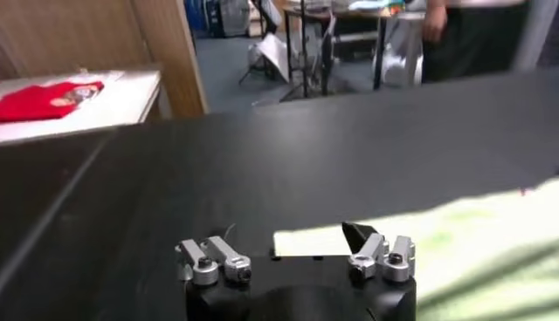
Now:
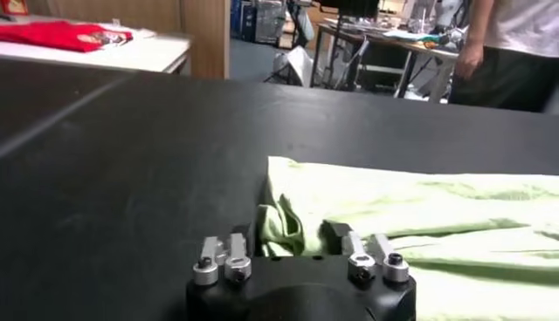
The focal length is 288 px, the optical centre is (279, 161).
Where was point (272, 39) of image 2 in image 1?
[242, 31]
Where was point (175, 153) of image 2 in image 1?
[168, 220]
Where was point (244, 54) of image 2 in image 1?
[215, 54]
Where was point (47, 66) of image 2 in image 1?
[32, 146]
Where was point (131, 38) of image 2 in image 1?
[102, 87]
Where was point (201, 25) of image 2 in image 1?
[166, 51]
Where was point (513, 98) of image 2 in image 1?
[484, 50]
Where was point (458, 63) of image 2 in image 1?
[424, 28]
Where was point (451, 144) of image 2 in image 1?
[420, 138]
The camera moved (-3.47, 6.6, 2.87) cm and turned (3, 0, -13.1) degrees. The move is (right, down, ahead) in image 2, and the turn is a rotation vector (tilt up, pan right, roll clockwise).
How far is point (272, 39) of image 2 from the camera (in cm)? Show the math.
In image 1: (242, 31)
Lens distortion: small
Without the rotation = (242, 31) rotated by (-3, 0, 13.1) degrees = (271, 44)
Disparity in y = 44 − 39 = 5 px, too small to triangulate
Estimated depth ≈ 599.7 cm
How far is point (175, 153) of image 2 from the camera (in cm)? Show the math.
In image 1: (168, 220)
Lens distortion: small
Without the rotation = (168, 220) rotated by (-3, 0, 13.1) degrees = (155, 209)
Disparity in y = 209 − 153 = 56 px
Pixels from centre = 209 − 161 = 48 px
Depth = (focal length × move down − pixels from centre × move ahead) ÷ disparity = (288 × 6.6 − 48 × 2.87) ÷ 56 = (1900.8 − 137.76) ÷ 56 = 1763.04 ÷ 56 = 31.5 cm
